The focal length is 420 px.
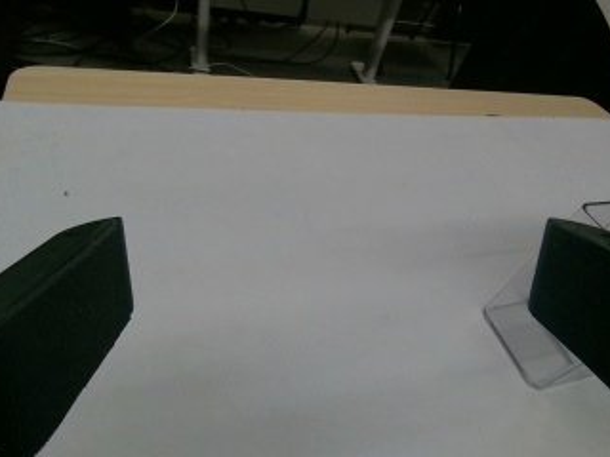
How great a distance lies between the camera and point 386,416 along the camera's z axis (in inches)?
8.79

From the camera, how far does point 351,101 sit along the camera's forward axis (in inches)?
18.69

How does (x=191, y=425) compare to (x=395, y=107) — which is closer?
(x=191, y=425)

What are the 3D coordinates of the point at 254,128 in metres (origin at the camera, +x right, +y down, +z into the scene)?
(-0.045, -0.090, 0.371)

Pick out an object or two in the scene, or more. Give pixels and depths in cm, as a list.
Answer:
- box (532, 347): 26.4 cm

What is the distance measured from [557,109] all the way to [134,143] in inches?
22.71

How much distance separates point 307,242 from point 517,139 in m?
0.311

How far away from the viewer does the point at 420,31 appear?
85.25 inches

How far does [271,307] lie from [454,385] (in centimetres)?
11.8

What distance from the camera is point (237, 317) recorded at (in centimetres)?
24.3

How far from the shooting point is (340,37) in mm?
2034

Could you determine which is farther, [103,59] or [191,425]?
[103,59]

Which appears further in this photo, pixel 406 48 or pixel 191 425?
pixel 406 48

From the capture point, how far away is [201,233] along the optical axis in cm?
27.8

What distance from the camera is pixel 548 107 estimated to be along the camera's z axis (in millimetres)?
591

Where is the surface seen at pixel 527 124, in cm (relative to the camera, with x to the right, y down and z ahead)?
(26.7, -12.5, 49.6)

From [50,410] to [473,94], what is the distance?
607 millimetres

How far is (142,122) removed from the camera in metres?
0.341
